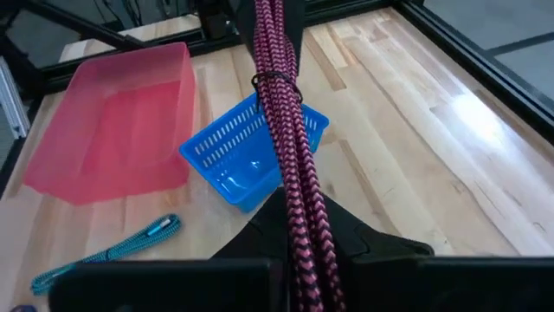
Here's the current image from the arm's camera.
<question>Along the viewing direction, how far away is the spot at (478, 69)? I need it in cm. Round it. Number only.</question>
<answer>42</answer>
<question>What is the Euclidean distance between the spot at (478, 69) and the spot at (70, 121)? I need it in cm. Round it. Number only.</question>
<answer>61</answer>
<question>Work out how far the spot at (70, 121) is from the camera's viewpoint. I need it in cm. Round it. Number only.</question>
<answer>41</answer>
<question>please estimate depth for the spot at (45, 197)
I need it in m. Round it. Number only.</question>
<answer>0.39</answer>
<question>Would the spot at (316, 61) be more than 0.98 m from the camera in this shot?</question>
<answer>nope</answer>
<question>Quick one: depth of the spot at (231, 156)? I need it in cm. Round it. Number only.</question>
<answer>39</answer>
